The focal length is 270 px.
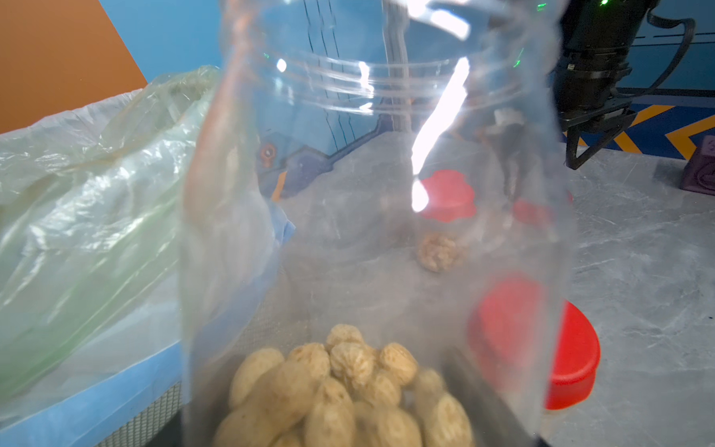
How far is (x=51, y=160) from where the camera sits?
236 mm

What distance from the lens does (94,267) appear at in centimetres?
9.2

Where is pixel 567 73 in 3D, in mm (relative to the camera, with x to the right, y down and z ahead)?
(231, -155, 300)

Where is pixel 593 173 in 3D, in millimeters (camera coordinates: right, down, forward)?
(403, -80, 473)

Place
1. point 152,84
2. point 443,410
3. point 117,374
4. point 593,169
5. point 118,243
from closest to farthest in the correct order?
1. point 443,410
2. point 118,243
3. point 117,374
4. point 152,84
5. point 593,169

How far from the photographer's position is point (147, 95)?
0.254 metres

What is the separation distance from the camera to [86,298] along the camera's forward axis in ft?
0.313

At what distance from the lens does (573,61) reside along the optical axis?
29.3 cm

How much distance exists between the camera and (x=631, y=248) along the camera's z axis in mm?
362

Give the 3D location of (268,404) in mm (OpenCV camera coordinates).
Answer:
(-22, 42, 67)

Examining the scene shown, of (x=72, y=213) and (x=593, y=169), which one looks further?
(x=593, y=169)

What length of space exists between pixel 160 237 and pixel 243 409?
3.23 inches

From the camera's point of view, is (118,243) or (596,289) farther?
(596,289)

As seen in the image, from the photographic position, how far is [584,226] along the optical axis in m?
0.401

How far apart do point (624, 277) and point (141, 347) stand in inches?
18.60

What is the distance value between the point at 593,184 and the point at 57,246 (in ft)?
2.016

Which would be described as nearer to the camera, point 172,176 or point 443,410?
point 443,410

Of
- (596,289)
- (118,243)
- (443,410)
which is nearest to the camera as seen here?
(443,410)

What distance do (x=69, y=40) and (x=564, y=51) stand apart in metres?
0.595

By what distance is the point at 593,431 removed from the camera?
246mm

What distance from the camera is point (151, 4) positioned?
0.365 metres

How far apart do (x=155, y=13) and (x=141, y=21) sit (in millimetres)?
23
